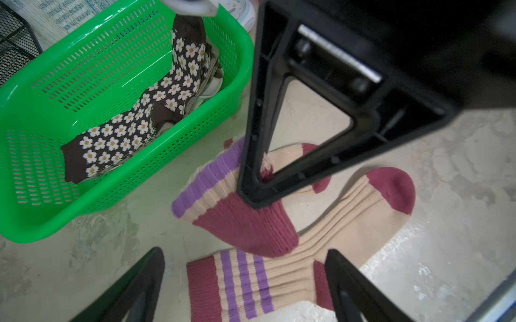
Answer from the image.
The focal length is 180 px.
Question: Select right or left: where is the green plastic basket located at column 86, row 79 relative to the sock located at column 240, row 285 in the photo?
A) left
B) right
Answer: A

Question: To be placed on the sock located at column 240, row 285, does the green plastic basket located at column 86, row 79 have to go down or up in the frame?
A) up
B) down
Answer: B

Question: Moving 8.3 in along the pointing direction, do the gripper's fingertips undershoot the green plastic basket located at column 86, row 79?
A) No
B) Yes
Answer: B

